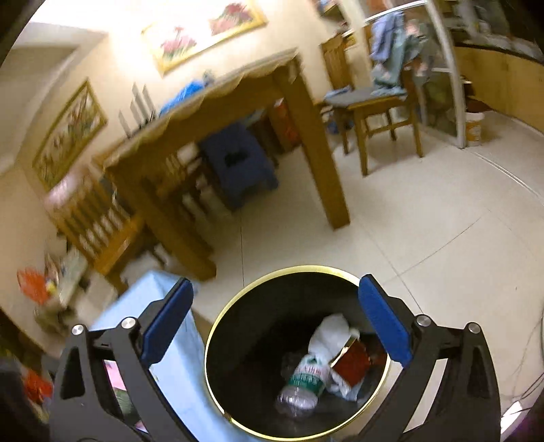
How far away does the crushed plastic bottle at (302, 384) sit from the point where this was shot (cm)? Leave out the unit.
24.4

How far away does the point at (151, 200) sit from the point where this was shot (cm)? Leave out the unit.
73.4

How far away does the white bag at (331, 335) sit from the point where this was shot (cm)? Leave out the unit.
29.1

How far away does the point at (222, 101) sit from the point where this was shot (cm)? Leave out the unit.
56.9

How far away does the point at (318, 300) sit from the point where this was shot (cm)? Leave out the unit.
30.4

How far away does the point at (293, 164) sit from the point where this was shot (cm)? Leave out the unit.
167.3

